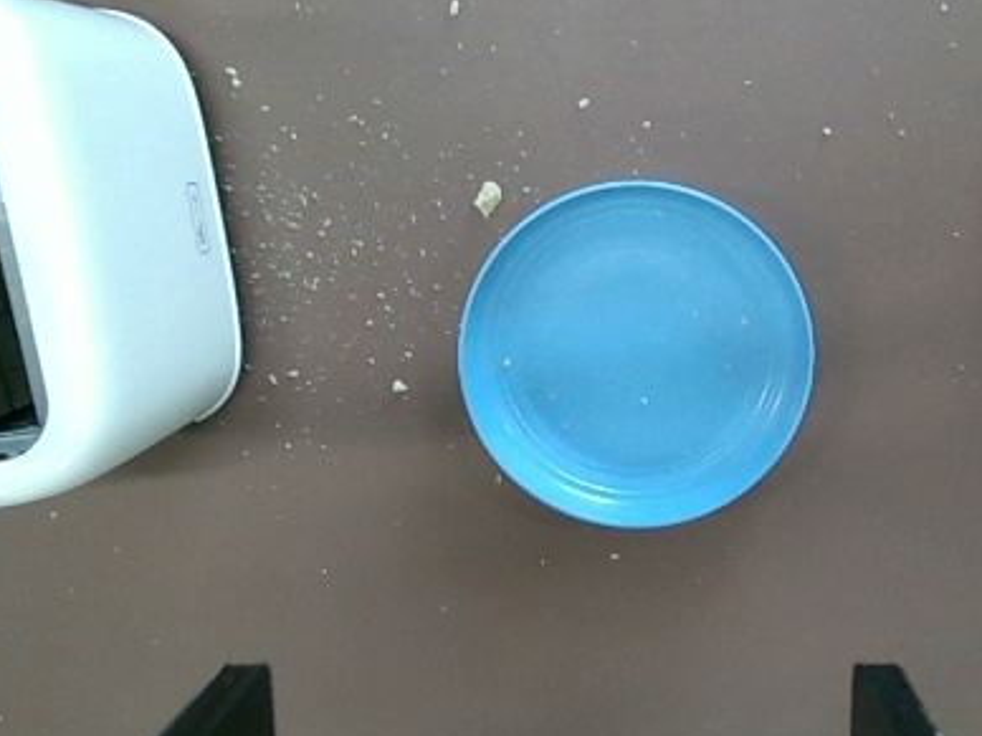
If you pull the white toaster toward the centre of the photo, on which side of it are you, right or left? right
If the robot grabbed at the view's centre and missed the white toaster, on which side of the white toaster did that attempt land, right or left? right
